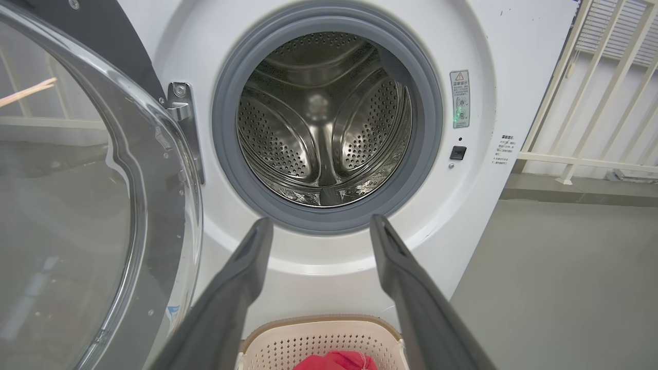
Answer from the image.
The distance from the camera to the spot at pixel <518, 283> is 73.0 cm.
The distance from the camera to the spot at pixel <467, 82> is 32.5 cm.
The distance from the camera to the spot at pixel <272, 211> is 38.6 cm.
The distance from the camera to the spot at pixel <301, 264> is 43.5 cm.
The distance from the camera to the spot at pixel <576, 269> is 80.4 cm.
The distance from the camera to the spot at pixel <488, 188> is 38.5 cm.
